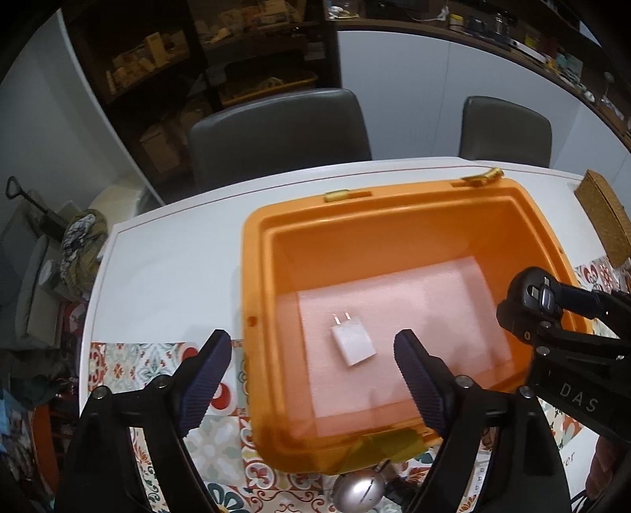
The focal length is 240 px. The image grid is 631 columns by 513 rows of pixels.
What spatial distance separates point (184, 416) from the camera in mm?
61

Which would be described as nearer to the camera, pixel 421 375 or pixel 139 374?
pixel 421 375

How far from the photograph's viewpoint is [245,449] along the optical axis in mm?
222

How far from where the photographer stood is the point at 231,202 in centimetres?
41.6

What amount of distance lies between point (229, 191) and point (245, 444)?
1.374 feet

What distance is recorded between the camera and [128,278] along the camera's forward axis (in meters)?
0.368

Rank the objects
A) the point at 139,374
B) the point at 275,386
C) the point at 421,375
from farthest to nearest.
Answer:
1. the point at 139,374
2. the point at 275,386
3. the point at 421,375

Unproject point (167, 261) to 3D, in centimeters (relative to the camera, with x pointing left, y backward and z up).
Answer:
(25.4, -37.0, 1.3)

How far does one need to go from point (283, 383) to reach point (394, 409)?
15.3 centimetres

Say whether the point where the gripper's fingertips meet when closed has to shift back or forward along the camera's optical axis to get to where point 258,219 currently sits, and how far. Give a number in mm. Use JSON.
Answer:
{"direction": "forward", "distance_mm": 60}

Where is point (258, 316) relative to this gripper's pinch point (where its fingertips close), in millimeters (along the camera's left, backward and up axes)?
(34, -20, 4)

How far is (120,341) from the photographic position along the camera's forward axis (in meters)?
0.306

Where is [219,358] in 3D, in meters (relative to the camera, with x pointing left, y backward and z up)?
(0.041, -0.097, -0.040)

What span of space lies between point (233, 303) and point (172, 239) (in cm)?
19.8

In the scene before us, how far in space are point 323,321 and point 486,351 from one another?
212mm

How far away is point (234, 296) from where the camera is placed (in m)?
0.323

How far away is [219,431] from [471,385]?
28.9cm

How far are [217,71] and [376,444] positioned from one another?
1.334 metres

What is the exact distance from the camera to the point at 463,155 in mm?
410

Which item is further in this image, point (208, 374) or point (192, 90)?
point (192, 90)

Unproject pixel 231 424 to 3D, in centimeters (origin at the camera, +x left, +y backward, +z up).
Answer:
(9.9, -23.9, -18.9)

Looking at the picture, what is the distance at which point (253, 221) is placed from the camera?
7.47 inches

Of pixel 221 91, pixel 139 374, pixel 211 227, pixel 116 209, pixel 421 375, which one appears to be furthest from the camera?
pixel 116 209

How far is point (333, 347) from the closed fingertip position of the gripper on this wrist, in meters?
0.148

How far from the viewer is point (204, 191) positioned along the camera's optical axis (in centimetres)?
48.0

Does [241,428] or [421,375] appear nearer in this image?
[421,375]

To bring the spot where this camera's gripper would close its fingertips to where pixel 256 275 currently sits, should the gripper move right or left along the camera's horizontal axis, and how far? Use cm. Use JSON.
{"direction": "left", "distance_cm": 3.8}
